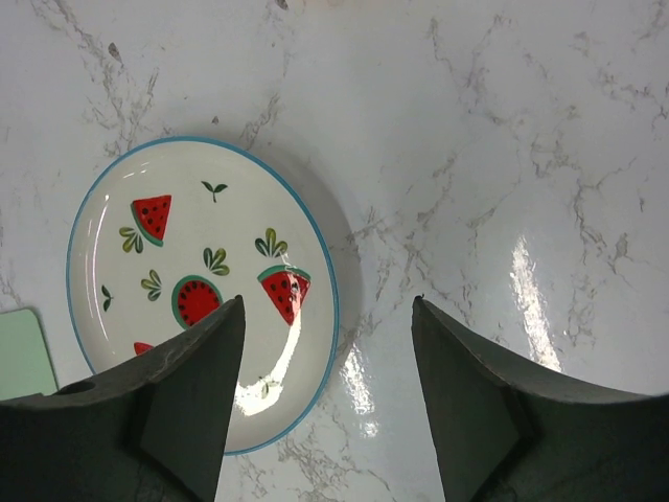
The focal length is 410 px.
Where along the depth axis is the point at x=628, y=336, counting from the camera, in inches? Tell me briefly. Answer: Maybe 7.8in.
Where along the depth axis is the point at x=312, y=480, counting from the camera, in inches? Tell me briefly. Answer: Maybe 10.5in.
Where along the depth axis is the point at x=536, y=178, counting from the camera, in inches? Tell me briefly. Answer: Maybe 8.0in.
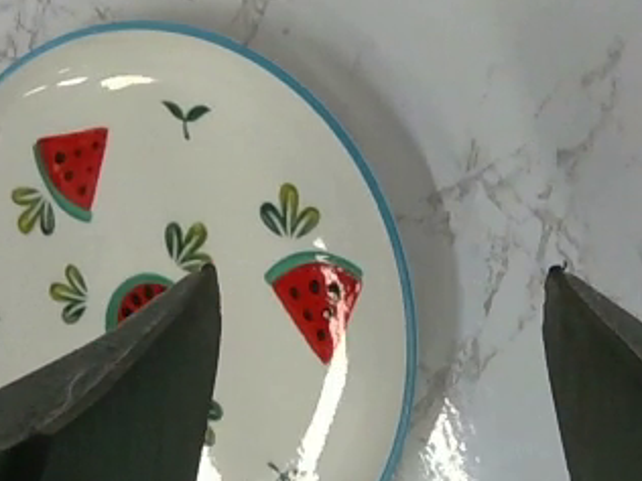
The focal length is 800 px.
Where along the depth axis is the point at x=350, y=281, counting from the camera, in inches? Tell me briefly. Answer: Maybe 10.2in.
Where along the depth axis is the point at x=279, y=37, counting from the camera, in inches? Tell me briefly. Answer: Maybe 10.5in.
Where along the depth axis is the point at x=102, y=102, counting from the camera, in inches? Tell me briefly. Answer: Maybe 11.6in.
